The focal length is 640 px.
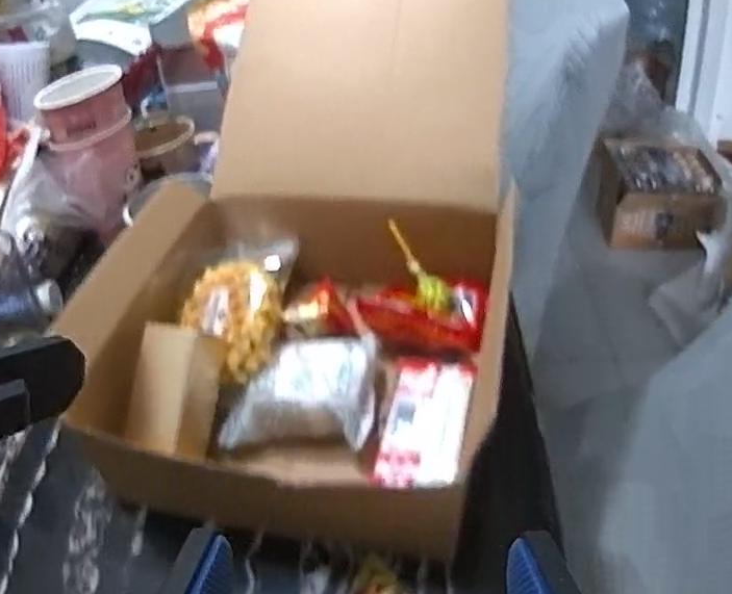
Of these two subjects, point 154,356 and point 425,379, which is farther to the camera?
point 425,379

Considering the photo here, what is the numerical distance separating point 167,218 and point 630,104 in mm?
1874

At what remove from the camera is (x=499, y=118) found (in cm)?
46.6

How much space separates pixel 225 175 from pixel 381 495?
0.311 meters

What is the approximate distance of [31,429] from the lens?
0.460 metres

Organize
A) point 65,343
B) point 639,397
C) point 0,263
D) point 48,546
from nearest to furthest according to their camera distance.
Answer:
point 65,343, point 48,546, point 0,263, point 639,397

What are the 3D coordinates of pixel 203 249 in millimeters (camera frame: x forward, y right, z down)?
(509, -131, -40)

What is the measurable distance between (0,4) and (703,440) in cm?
106.2

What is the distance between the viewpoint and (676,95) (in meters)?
1.864

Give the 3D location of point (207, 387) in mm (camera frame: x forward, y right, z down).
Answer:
(401, -102, 57)

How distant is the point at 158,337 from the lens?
0.397 meters

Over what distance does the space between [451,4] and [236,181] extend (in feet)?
0.748

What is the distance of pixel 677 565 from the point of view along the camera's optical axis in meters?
0.545

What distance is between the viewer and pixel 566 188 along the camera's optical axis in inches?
26.29

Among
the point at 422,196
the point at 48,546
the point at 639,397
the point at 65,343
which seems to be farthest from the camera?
the point at 639,397

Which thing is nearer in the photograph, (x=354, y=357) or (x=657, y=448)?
(x=354, y=357)

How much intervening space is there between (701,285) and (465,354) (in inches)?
50.59

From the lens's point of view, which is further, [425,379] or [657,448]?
[657,448]

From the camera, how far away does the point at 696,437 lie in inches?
22.98

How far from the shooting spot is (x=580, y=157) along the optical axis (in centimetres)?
65.2

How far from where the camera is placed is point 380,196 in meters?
0.480

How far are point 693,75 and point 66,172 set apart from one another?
189.2 centimetres

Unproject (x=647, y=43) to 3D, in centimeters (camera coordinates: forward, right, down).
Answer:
(192.8, 94.6, -89.2)
